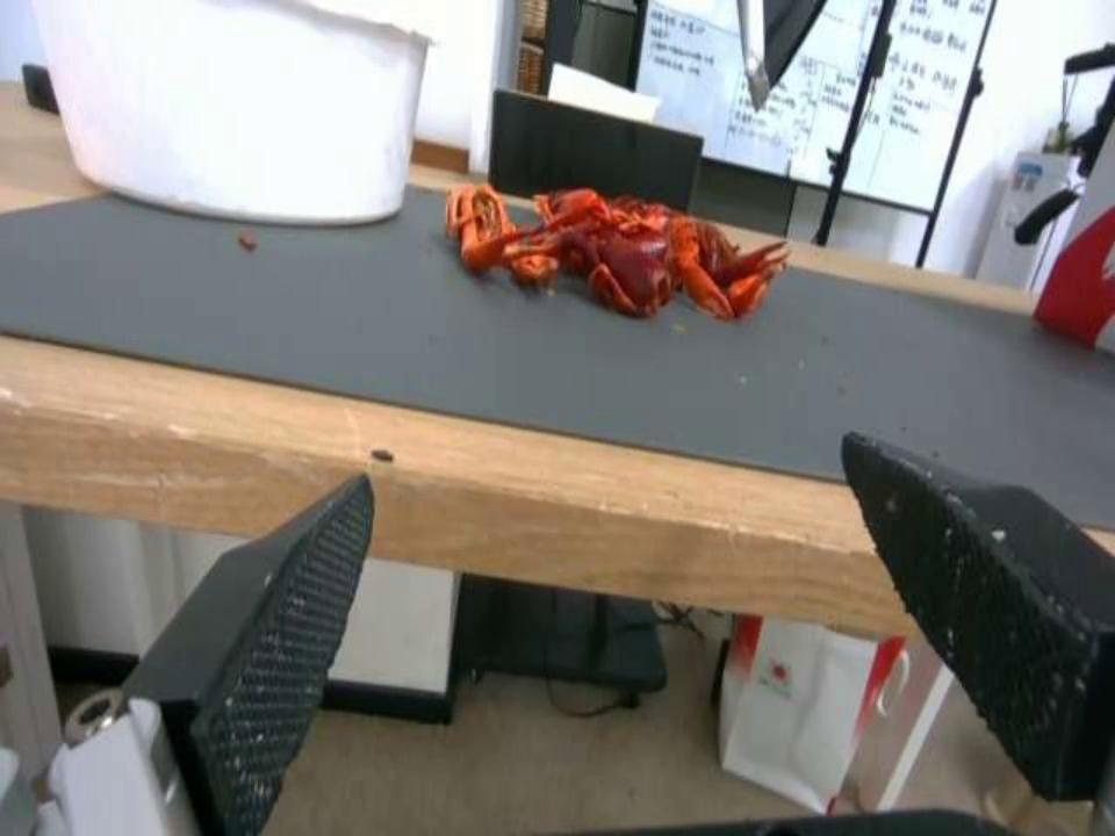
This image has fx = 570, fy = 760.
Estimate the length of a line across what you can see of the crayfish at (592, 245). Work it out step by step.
Physical size ≈ 20.2 cm
Opposite edges: (447, 204), (764, 294)
Size in the image = √((764 − 447)² + (294 − 204)²) = 330 px
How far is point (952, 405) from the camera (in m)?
0.275
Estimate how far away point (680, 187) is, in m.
0.629
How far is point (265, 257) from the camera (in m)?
0.262
